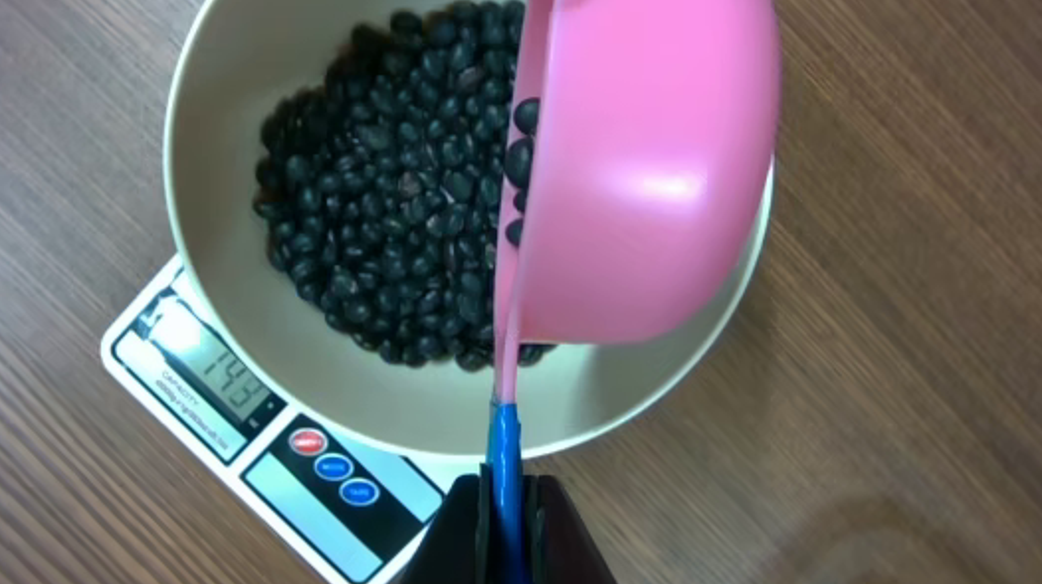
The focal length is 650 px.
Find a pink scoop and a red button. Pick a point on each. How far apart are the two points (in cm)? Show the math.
Pink scoop: pixel (650, 46), depth ≈ 7.4 cm
Red button: pixel (308, 440), depth ≈ 25.5 cm
Offset in the image plane ≈ 13.4 cm
Depth offset = 25.5 - 7.4 = 18.1 cm
Straight-line distance = √(offset in the image plane² + depth offset²) = √(13.4² + 18.1²) = 22.5 cm
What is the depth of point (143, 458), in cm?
27.2
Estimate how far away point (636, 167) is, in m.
0.076
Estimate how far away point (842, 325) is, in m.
0.285
